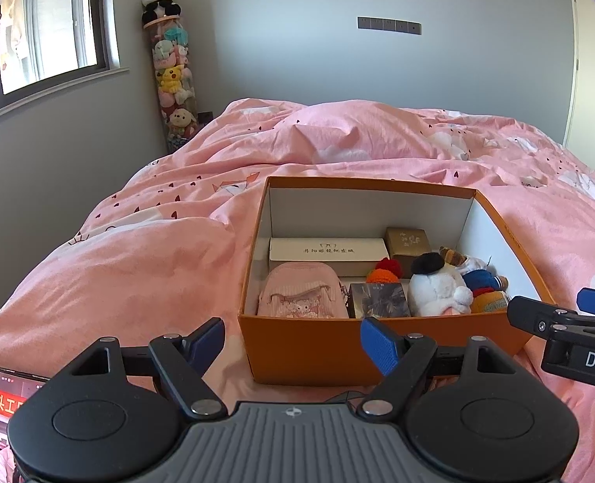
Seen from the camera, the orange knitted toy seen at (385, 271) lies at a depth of 320 mm.
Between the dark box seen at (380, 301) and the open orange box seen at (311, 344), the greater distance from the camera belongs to the dark box.
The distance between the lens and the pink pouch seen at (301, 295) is 273 mm.
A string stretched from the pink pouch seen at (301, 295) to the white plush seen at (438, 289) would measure 136 mm.
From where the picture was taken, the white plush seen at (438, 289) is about 263 mm away.
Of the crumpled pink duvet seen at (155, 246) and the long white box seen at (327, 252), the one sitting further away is the long white box.
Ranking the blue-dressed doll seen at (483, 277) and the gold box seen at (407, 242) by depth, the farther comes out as the gold box.
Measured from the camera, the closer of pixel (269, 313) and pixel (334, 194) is pixel (269, 313).
